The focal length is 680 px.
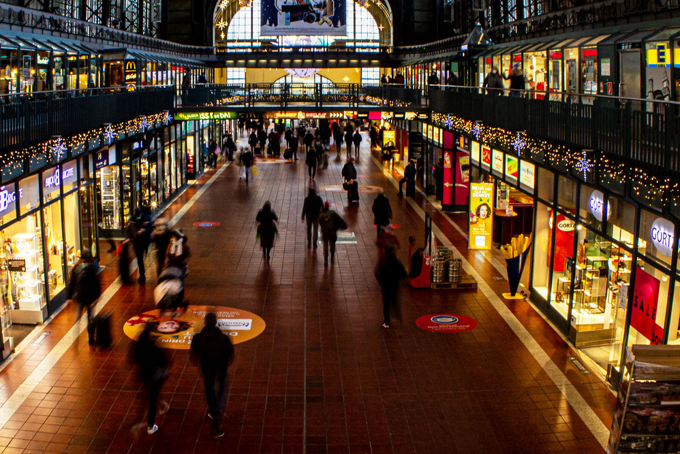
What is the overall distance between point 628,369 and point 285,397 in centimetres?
470

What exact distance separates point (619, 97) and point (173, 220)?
16.4 metres

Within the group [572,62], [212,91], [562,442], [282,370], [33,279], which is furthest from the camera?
[212,91]

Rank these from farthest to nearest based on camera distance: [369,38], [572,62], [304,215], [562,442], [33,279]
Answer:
[369,38]
[572,62]
[304,215]
[33,279]
[562,442]

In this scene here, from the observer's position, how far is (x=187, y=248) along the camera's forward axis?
599 inches

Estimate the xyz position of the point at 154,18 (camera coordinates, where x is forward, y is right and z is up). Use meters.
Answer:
(49.75, -14.11, 15.81)

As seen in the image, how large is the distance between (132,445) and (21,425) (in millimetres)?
1747

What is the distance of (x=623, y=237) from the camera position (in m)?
11.3

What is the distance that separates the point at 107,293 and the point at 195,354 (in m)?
6.62

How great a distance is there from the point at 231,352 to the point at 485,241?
1105cm

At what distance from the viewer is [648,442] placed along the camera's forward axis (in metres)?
7.98

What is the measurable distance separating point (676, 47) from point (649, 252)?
294 inches

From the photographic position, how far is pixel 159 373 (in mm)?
8963

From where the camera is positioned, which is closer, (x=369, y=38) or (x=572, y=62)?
(x=572, y=62)

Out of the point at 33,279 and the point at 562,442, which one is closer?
the point at 562,442

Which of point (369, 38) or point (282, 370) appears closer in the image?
point (282, 370)

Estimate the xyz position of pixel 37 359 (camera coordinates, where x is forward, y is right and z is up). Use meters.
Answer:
(11.45, -5.15, -2.24)

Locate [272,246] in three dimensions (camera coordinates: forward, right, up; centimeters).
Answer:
(1726, -174, -48)

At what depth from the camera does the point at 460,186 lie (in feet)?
80.9

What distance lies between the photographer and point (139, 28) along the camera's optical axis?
148ft

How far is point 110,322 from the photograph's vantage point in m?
13.0

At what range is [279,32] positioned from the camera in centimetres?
2517

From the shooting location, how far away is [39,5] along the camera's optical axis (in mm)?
29603
